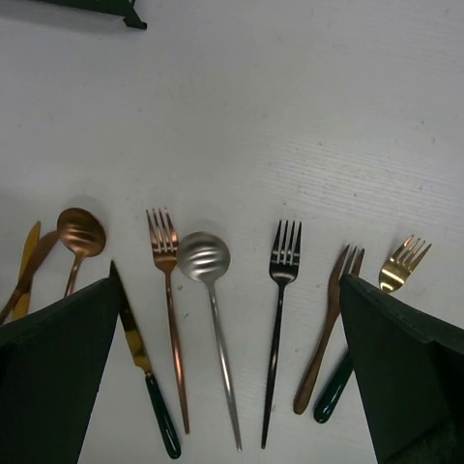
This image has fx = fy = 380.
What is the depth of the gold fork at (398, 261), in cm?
33.6
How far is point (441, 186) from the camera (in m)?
0.346
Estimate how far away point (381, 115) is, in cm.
34.9
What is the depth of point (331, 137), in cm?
35.2
